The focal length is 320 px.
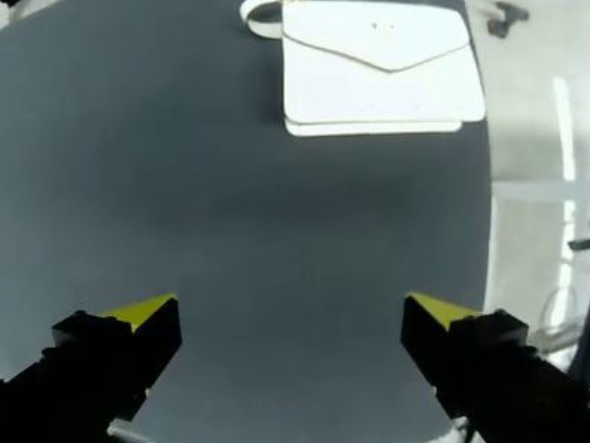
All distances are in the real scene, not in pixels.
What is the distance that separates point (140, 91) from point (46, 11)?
11.34 inches

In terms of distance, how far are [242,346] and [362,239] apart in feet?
0.602

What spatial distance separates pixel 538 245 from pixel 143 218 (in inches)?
54.71

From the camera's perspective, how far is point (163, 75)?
31.7 cm

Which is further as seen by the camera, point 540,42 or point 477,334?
point 540,42

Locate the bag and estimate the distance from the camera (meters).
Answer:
(379,64), 0.247 meters

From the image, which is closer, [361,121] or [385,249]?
[361,121]

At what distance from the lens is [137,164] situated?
328 millimetres

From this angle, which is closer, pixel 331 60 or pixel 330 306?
pixel 331 60

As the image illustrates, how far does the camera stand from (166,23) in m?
0.309

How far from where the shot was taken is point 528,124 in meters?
1.014

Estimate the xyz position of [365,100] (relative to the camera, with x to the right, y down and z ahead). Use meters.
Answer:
(0.062, -0.104, 0.255)

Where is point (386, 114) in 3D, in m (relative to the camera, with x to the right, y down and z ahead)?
(0.081, -0.092, 0.258)

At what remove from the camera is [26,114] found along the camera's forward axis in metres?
0.325

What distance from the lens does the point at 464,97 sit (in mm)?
255

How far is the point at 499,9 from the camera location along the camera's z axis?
3.049 ft

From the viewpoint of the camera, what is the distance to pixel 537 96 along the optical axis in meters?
0.996

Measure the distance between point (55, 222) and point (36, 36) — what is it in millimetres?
309
